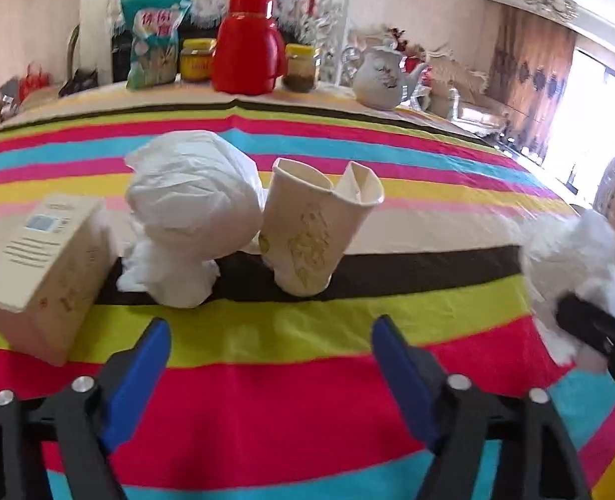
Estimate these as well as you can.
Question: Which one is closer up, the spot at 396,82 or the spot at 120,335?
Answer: spot at 120,335

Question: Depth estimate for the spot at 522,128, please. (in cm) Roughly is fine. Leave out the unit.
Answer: 345

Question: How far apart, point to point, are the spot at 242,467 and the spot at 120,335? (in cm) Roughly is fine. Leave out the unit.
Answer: 10

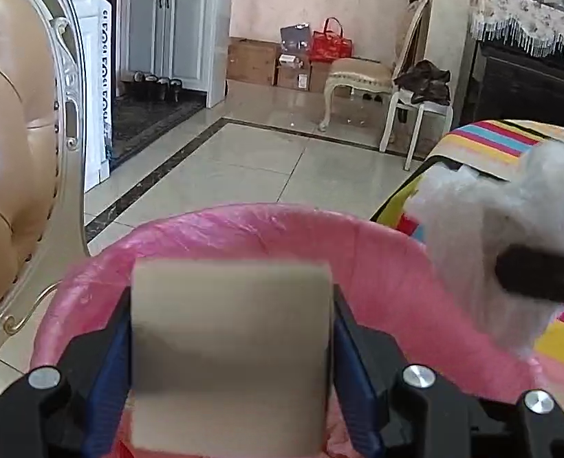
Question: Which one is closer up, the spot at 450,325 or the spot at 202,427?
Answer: spot at 202,427

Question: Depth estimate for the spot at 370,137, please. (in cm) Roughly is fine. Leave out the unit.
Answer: 289

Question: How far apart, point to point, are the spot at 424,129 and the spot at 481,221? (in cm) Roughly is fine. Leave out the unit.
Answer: 269

